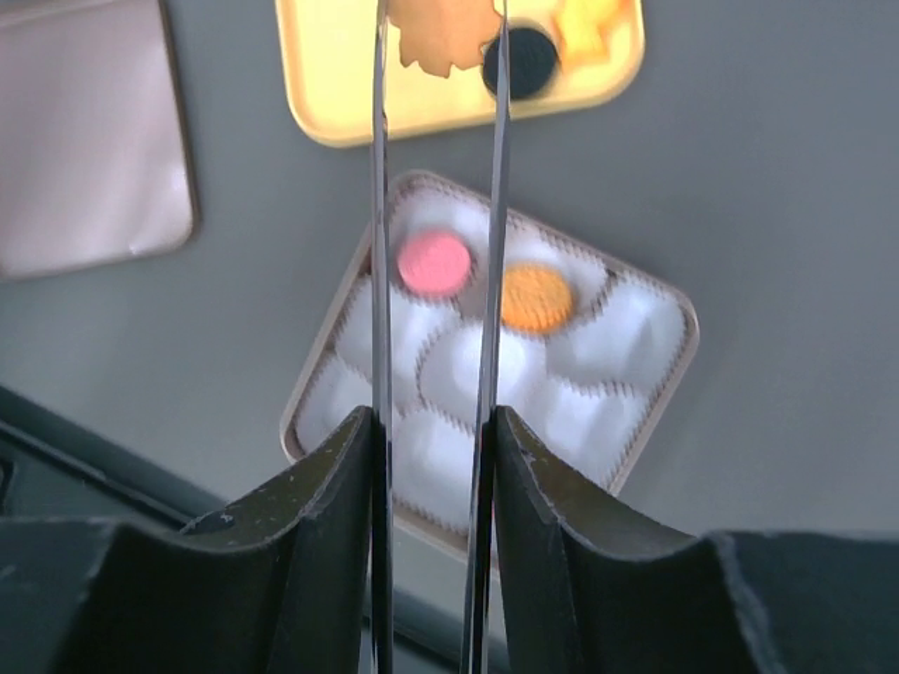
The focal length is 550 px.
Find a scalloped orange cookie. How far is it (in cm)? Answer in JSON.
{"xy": [538, 298], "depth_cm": 32.0}
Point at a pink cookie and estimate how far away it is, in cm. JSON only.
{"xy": [436, 259], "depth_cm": 33.6}
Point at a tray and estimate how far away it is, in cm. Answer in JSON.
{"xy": [326, 35], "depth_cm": 35.8}
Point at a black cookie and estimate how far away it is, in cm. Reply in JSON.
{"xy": [531, 49], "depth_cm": 32.7}
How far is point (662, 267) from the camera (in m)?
0.338
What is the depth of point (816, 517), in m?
0.334
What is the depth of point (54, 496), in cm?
41.1
